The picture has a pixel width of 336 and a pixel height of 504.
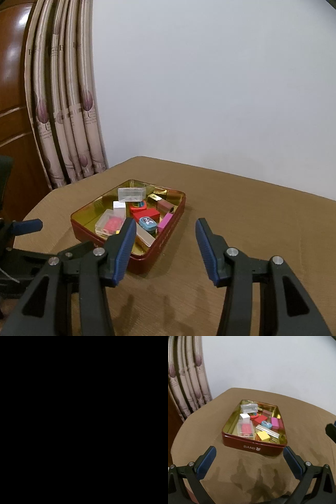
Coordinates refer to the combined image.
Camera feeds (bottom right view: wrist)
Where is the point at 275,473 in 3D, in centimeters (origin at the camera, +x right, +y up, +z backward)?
(6.2, -13.8, -17.0)

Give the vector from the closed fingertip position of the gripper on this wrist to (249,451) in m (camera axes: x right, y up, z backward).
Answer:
(-0.001, -0.043, -0.077)

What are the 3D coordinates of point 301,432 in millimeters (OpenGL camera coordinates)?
(211, -51, -289)

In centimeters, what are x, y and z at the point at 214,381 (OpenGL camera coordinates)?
(-39.0, 41.0, -71.3)

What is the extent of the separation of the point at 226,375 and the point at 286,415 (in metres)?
0.621

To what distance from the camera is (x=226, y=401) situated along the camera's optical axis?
44.0 centimetres

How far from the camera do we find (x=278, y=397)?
1.770ft

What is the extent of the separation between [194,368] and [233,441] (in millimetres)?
820

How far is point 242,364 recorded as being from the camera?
53.5 cm

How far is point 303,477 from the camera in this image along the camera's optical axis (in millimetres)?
44

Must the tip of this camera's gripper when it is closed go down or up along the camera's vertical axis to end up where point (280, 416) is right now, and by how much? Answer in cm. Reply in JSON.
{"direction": "up", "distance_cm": 5.6}

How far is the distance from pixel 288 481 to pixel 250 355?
2.445 ft

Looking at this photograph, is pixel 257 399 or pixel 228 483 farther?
pixel 257 399

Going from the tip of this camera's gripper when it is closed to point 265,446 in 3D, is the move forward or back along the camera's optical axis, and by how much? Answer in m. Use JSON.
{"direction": "forward", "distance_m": 0.053}

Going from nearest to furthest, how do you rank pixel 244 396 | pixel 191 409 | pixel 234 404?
1. pixel 234 404
2. pixel 244 396
3. pixel 191 409

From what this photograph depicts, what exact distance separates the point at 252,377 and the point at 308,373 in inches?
17.96

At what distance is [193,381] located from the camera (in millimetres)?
558

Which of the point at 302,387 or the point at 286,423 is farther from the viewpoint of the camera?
the point at 302,387

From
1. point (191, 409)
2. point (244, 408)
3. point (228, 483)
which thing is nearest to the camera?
point (228, 483)

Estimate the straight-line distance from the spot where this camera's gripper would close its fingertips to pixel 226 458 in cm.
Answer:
10.1

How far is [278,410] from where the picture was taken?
1.051 ft

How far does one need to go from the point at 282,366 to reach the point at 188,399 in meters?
0.856

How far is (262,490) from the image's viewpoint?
0.435 ft

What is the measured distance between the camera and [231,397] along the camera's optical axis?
19.05 inches

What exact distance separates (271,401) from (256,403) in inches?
6.53

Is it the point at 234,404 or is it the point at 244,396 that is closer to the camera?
the point at 234,404

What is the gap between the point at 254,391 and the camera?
61.0 centimetres
